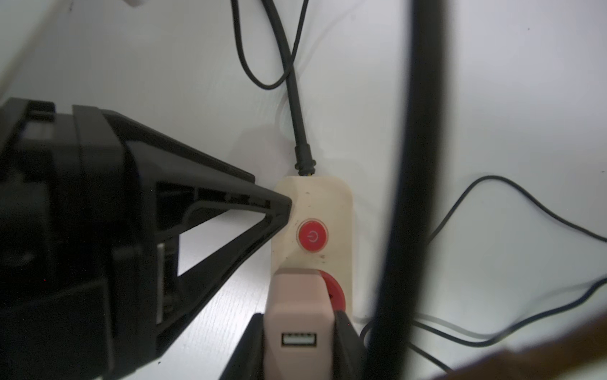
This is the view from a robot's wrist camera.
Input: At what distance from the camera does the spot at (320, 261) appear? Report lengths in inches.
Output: 5in
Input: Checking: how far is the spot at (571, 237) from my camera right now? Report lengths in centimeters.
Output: 18cm
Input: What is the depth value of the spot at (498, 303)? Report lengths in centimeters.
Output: 17cm
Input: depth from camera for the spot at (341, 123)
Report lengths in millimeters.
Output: 159mm
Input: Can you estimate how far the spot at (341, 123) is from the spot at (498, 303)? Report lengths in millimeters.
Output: 156mm
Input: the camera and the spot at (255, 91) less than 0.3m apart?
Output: Yes
